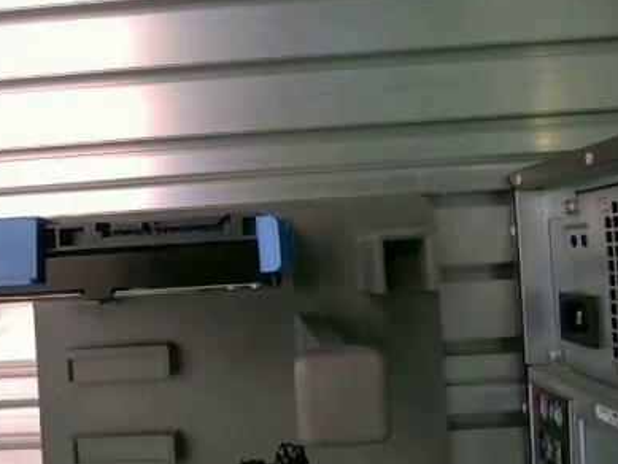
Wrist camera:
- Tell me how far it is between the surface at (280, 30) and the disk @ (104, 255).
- 20.6 cm
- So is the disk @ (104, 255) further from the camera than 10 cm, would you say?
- yes
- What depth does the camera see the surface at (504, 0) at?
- 35.8 cm
